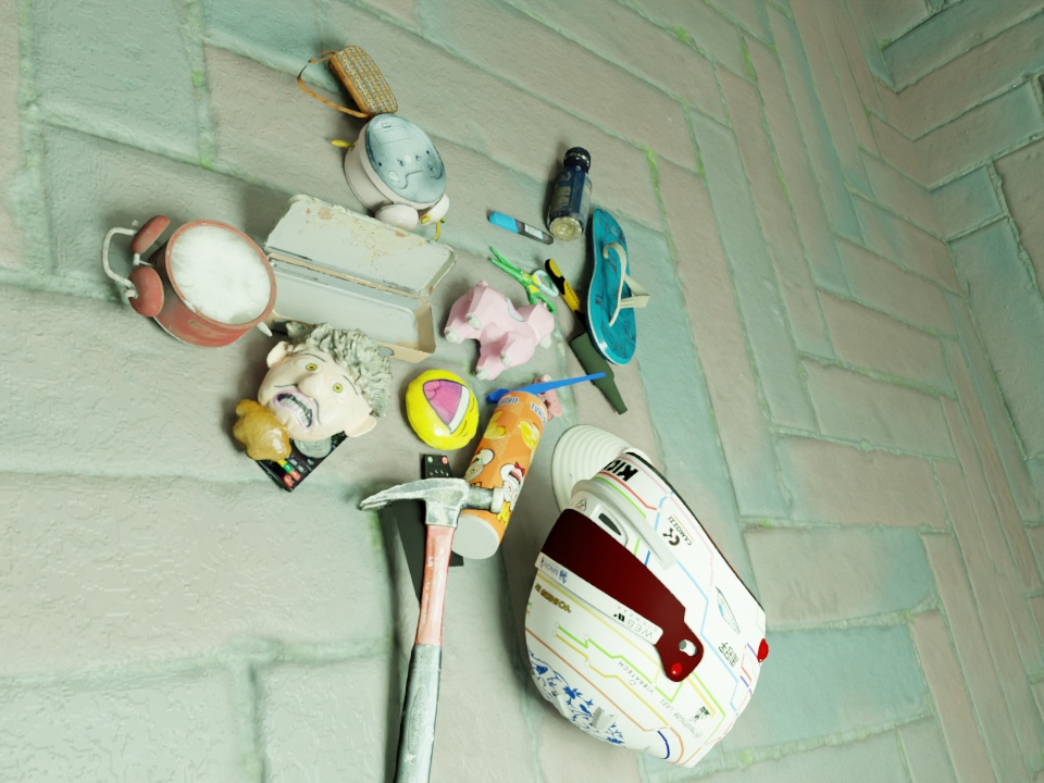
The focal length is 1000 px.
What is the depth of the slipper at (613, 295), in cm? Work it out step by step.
Opposite edges: (618, 224), (611, 363)
Physical size parallel to the image plane ≈ 19.9 cm
Size in pixels = √((618 - 611)² + (363 - 224)²) = 139 px
Distance = focal length · physical size / size in pixels = 1000 · 19.9 / 139 = 143.2 cm
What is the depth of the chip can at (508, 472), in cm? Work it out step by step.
Opposite edges: (526, 392), (466, 558)
Physical size parallel to the image plane ≈ 19.7 cm
Size in pixels = √((526 - 466)² + (558 - 392)²) = 177 px
Distance = focal length · physical size / size in pixels = 1000 · 19.7 / 177 = 111.3 cm
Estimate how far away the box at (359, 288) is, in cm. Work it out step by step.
Opposite edges: (264, 249), (429, 301)
Physical size parallel to the image plane ≈ 18.2 cm
Size in pixels = √((429 - 264)² + (301 - 249)²) = 173 px
Distance = focal length · physical size / size in pixels = 1000 · 18.2 / 173 = 105.2 cm
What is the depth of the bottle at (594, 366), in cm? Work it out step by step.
Opposite edges: (574, 335), (626, 411)
Physical size parallel to the image plane ≈ 12.5 cm
Size in pixels = √((626 - 574)² + (411 - 335)²) = 92 px
Distance = focal length · physical size / size in pixels = 1000 · 12.5 / 92 = 135.9 cm
